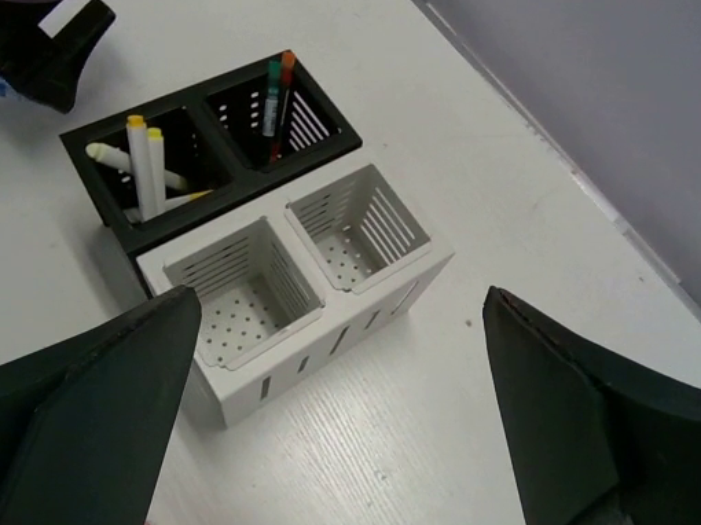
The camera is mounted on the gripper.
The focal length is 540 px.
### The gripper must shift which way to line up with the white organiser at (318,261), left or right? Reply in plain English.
To reach the white organiser at (318,261), the hand has to go left.

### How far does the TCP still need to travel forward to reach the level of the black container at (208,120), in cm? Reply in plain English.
To be level with the black container at (208,120), the gripper must still advance 23.7 cm.

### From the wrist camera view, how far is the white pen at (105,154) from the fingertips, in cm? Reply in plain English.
Measured at the fingertips, my distance to the white pen at (105,154) is 29.3 cm.

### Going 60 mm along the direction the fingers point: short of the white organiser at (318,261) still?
yes

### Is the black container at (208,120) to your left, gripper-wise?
yes

